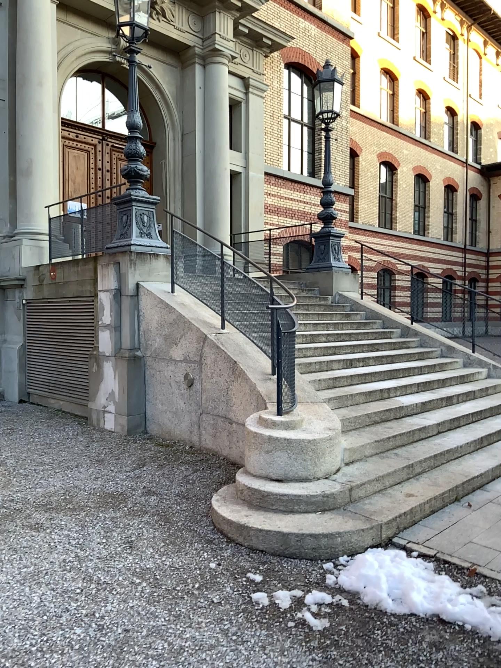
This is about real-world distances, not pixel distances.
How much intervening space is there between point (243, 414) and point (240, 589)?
1.79 meters

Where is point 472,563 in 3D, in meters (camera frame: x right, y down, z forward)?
(1.42, 1.51, 3.51)

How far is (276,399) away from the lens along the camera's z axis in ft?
15.3

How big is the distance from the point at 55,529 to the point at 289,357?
225 cm

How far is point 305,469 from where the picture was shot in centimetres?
423

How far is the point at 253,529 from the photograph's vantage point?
3.70 metres

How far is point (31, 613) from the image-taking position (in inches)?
114

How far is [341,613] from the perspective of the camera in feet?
9.75

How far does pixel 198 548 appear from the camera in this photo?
367cm

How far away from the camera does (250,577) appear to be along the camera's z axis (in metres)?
3.32

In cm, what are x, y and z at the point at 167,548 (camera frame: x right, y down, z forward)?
(-55, 146, 365)

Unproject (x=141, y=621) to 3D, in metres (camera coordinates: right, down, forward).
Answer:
(-0.56, 1.51, 2.83)

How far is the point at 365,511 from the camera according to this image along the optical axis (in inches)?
157

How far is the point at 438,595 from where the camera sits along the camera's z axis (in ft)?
10.3
